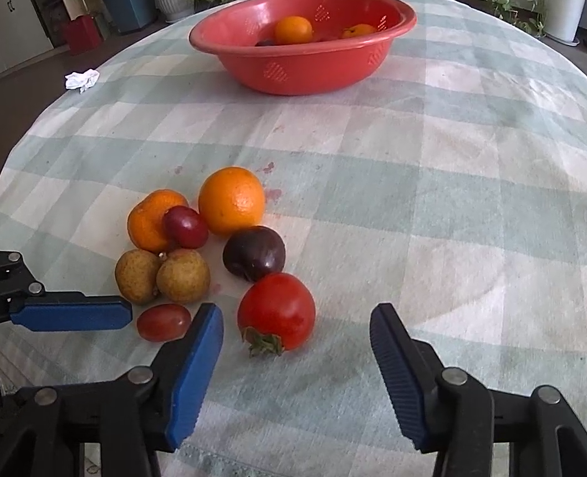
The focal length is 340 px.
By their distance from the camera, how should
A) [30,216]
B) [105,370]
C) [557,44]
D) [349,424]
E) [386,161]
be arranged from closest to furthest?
[349,424] → [105,370] → [386,161] → [30,216] → [557,44]

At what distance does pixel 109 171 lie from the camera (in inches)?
9.51

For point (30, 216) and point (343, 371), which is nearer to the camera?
point (343, 371)

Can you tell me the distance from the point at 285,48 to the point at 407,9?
0.135 meters

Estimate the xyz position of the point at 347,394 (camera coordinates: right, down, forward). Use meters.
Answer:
(0.022, 0.063, 0.127)

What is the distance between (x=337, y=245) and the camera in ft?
0.571

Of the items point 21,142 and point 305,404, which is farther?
point 21,142

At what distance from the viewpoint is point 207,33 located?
0.254 m

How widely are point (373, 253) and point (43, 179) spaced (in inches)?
11.70

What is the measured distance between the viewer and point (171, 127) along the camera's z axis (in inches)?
10.31

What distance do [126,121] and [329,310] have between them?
26.2 centimetres

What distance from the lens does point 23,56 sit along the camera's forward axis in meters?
2.517

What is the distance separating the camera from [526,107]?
22.1 cm

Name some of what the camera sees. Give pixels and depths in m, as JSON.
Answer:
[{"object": "tomato", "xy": [276, 310], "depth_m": 0.129}, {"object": "worktop", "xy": [486, 199], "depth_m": 0.175}]

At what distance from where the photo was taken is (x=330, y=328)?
14.7cm

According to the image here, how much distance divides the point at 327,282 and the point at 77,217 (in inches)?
7.42

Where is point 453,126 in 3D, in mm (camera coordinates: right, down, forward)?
(115, -79, 215)

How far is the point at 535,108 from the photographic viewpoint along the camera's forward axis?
220mm
